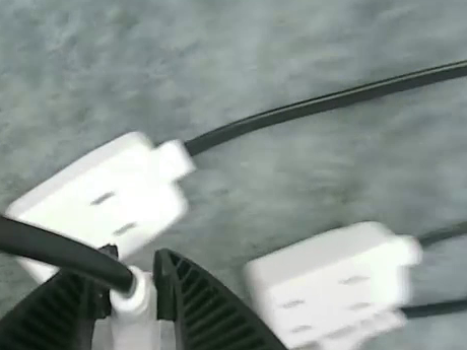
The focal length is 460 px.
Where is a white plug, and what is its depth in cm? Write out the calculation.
Pixel: (117, 196)
Endpoints: (81, 159), (139, 248)
Span in pixels = √((139 − 81)² + (248 − 159)²) = 106 px
Actual span ≈ 3.2 cm
Distance from the camera = focal length × actual span ÷ span in pixels = 460 × 3.2 ÷ 106 = 13.9 cm
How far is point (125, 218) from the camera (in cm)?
13.1
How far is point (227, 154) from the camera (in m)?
0.145
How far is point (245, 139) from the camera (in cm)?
14.4
